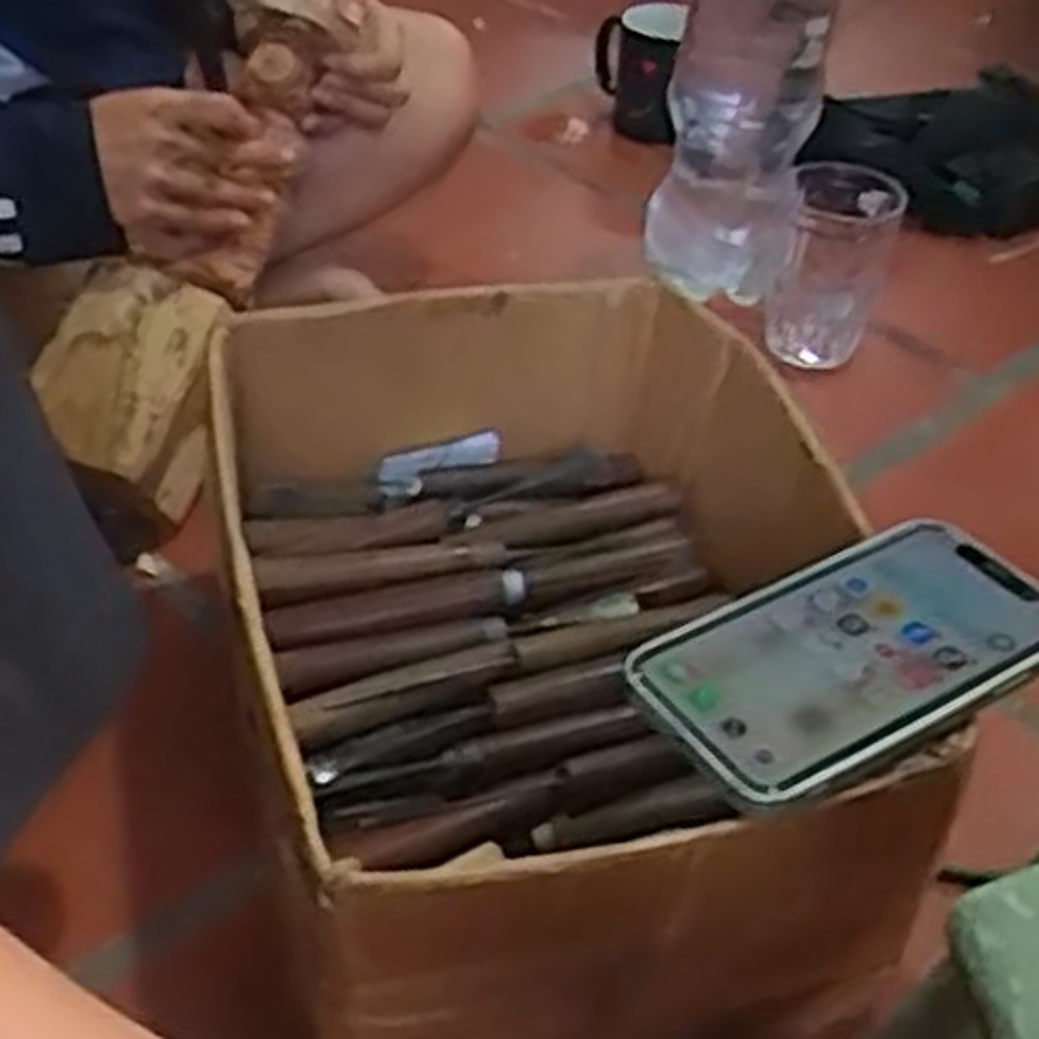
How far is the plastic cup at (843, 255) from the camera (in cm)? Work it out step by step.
Endpoints: (857, 165), (804, 371)
Actual size ~ 13.8 cm
Size in the image = sqrt((857 - 804)**2 + (371 - 165)**2) = 213 px
Focal length ~ 1400 px
Distance from the camera = focal length * actual size / size in the image = 1400 * 13.8 / 213 = 90.7 cm
